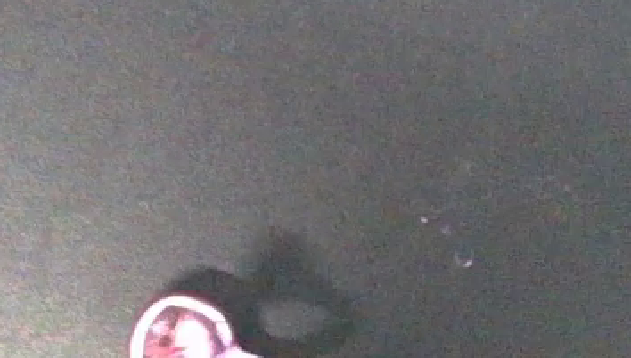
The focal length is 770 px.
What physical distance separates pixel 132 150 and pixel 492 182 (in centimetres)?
6.2

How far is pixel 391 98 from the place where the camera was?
13.4cm

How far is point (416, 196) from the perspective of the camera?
134 millimetres

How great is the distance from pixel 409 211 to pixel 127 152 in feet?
0.163

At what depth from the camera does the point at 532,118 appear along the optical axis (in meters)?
0.135

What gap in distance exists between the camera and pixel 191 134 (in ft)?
0.437

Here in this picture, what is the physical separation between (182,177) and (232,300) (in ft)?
0.076

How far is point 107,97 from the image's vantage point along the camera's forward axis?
0.435 ft

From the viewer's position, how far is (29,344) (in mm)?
132

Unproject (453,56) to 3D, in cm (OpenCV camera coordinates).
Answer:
(2.3, -2.1, 13.5)

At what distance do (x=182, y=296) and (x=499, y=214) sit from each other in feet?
0.183

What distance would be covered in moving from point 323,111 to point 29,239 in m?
0.056

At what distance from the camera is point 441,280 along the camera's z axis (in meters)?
0.135

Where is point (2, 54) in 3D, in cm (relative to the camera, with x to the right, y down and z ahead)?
(-5.6, -2.2, 13.2)

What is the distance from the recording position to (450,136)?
135 mm

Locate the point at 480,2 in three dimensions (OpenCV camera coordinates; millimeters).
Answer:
(27, -30, 135)

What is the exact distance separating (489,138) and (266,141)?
38mm

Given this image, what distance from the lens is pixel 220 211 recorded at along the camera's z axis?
133 mm
